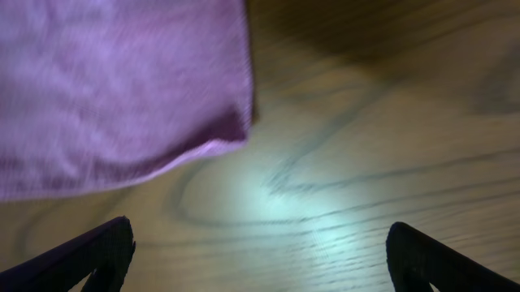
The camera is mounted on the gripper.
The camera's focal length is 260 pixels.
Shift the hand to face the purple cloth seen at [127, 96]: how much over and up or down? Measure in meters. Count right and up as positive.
-0.105, 0.020
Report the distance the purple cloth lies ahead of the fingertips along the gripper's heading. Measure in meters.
0.134
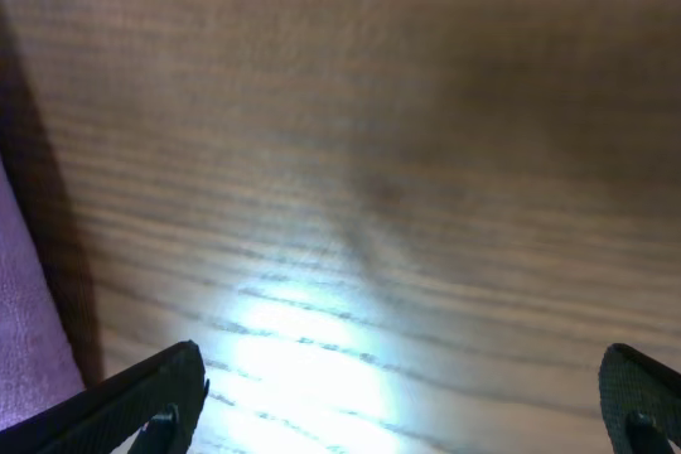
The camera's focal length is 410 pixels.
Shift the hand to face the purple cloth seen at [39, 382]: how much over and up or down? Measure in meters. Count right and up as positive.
-0.142, -0.053
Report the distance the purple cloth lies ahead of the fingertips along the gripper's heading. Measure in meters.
0.048
